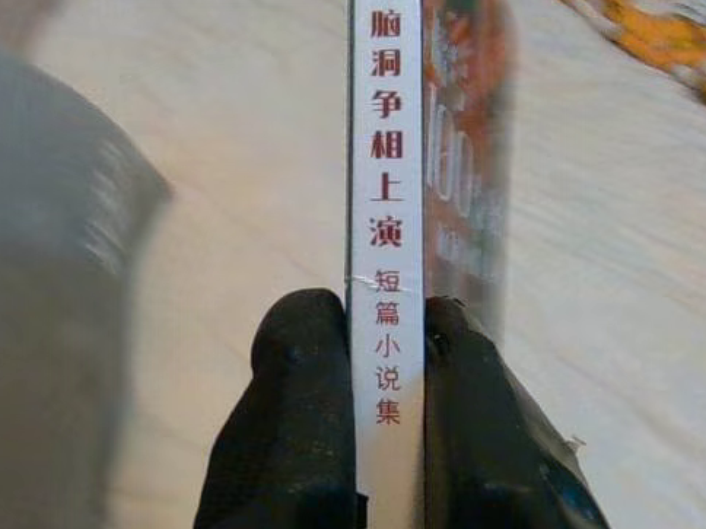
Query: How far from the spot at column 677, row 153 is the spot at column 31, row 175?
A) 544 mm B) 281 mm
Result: A) 544 mm
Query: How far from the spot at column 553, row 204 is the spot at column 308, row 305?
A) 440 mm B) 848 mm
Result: A) 440 mm
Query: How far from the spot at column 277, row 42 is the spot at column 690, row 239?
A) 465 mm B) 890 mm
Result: A) 465 mm
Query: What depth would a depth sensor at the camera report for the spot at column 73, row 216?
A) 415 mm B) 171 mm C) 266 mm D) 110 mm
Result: C) 266 mm
